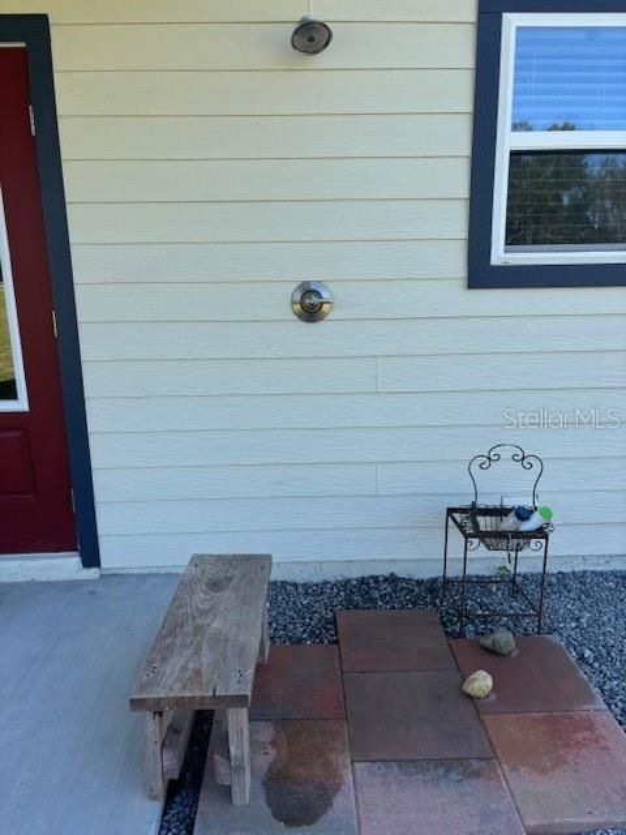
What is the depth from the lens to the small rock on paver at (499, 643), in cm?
221.7
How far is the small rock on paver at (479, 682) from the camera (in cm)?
198.3
